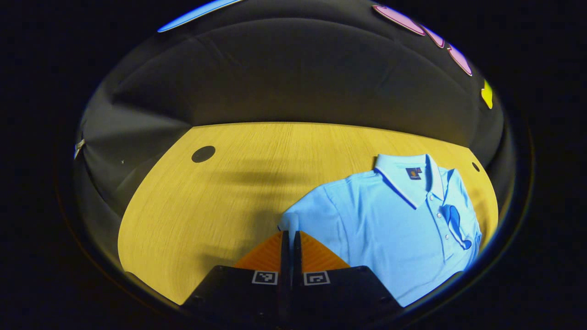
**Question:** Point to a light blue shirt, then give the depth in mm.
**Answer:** (394, 219), 160 mm

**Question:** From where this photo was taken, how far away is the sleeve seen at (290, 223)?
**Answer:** 153 mm

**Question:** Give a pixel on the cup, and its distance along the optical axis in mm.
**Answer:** cup not found

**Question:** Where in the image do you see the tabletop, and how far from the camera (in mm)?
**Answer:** (206, 197), 178 mm

